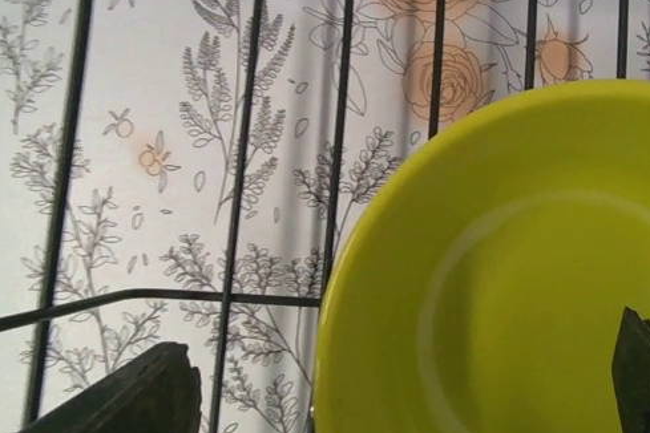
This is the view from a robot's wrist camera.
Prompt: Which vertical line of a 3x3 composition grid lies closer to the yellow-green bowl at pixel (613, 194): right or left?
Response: right

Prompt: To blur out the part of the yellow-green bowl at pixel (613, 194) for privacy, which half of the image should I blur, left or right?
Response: right

